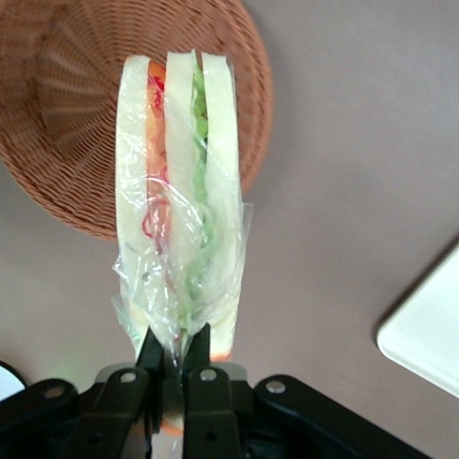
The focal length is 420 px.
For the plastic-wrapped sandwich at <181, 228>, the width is 5.1 centimetres.
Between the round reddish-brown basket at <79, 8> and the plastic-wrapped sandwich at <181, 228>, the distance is 34.5 centimetres.
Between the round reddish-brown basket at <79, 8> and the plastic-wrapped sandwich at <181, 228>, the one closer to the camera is the plastic-wrapped sandwich.
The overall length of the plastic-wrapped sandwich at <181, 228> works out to 13.0 centimetres.
